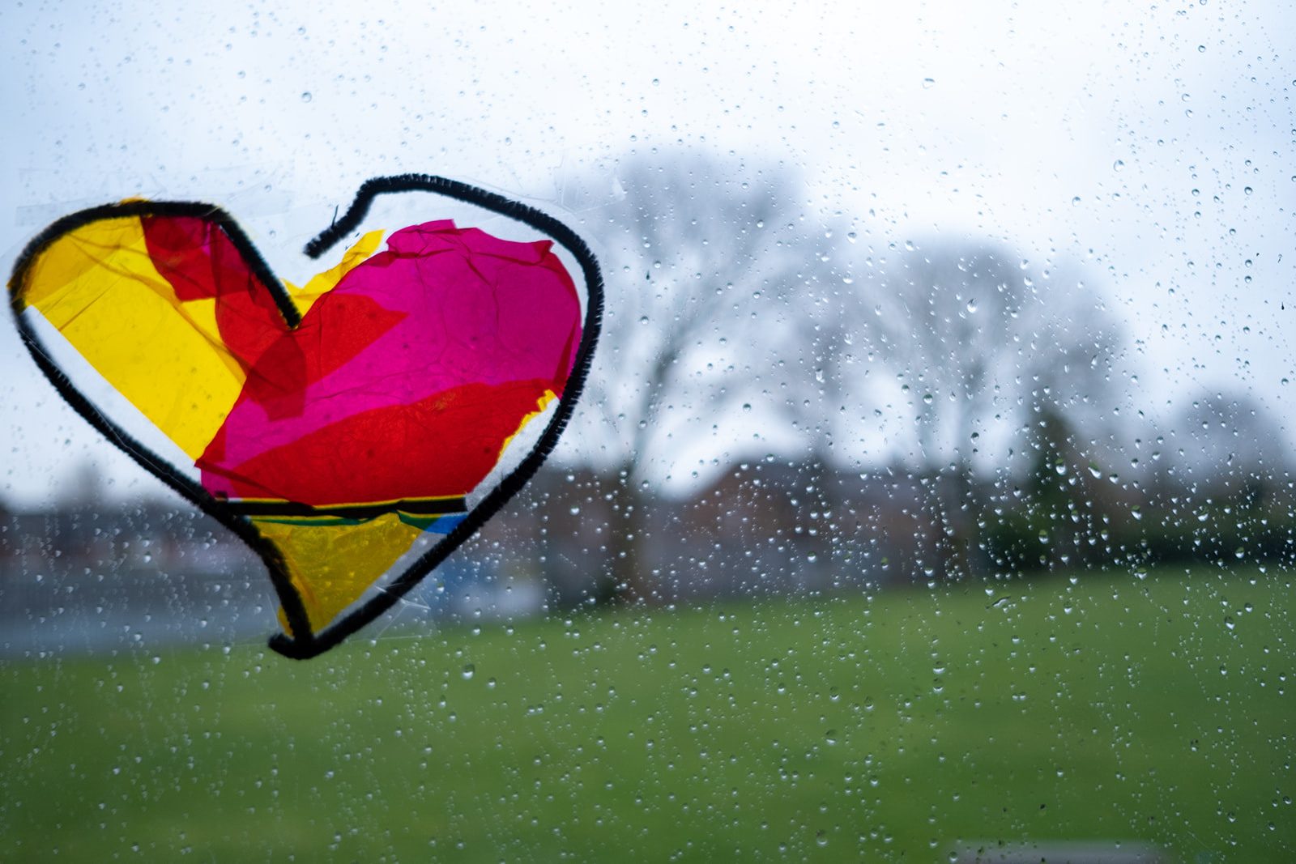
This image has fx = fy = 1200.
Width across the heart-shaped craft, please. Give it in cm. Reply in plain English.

Close to 13.1 centimeters.

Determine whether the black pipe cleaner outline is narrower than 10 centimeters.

No

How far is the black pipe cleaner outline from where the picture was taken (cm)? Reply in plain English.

I'd say 28.5 centimeters.

